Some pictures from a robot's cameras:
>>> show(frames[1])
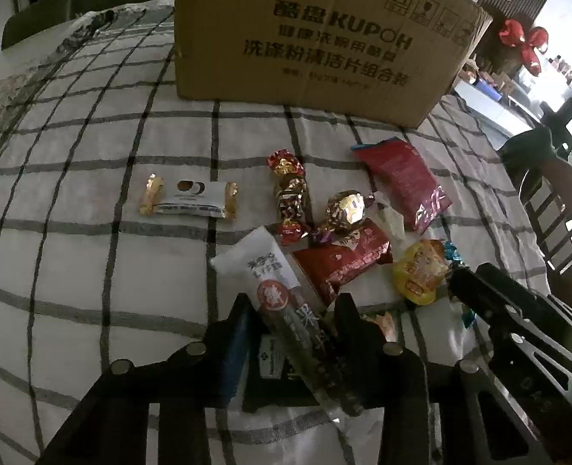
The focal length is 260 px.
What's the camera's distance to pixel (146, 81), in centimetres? about 19.6 centimeters
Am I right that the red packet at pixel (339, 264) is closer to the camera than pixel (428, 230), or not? yes
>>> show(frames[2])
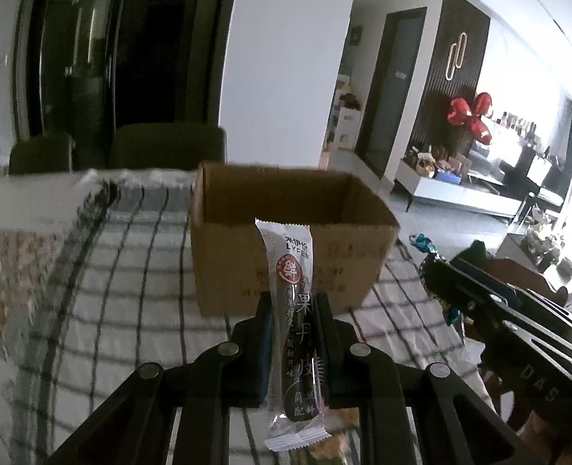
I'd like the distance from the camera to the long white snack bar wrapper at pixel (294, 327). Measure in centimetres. about 10.7 centimeters
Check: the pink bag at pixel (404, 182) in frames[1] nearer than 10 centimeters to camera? no
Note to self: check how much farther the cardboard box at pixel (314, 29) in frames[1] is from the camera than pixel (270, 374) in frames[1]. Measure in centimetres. about 3.3 centimeters
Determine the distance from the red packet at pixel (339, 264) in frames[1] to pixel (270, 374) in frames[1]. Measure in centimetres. about 6.2 centimeters
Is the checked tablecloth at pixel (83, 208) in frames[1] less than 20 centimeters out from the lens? yes
